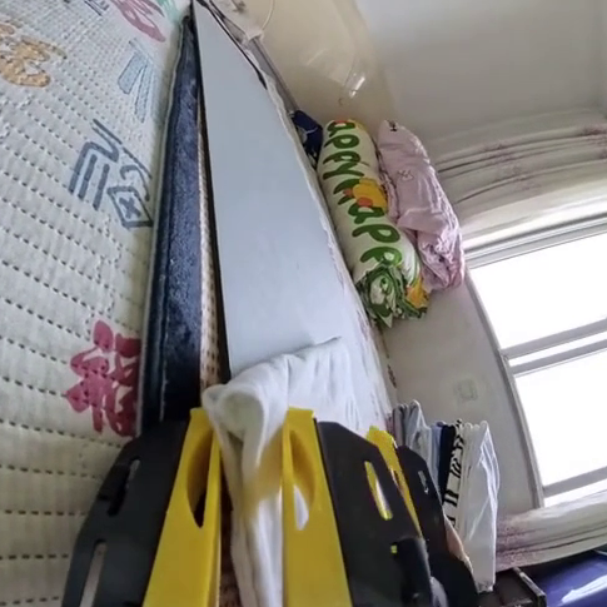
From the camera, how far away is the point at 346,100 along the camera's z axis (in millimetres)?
3000

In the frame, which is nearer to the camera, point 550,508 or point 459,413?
point 550,508

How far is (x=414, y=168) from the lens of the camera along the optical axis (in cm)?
240.8

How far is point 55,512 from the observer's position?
12.0 cm

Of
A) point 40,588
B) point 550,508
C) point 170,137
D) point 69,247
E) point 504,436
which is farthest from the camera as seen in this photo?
point 504,436

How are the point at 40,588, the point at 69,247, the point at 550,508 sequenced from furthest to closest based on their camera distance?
1. the point at 550,508
2. the point at 69,247
3. the point at 40,588

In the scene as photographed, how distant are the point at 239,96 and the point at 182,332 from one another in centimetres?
87.3

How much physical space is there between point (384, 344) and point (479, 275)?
1191mm

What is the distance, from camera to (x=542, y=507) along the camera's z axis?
166.5 centimetres

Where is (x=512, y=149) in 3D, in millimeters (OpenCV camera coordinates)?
(1905, -1512, 2909)

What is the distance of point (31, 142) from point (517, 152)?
3.68 meters

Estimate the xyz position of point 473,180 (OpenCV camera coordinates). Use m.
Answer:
(1.523, -1.167, 3.017)

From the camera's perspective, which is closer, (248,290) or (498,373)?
(248,290)

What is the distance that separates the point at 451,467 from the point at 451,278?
65.15 inches

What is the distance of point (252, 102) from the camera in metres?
1.08

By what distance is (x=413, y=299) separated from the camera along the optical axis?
2.57 meters

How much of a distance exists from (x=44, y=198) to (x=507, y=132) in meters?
3.88

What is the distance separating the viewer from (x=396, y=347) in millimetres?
2732

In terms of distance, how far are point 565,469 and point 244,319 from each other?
2.82m

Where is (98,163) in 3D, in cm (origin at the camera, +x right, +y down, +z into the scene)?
(-15.9, -12.5, 25.4)

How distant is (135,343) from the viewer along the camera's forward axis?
0.736ft

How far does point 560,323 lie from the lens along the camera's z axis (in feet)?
8.48
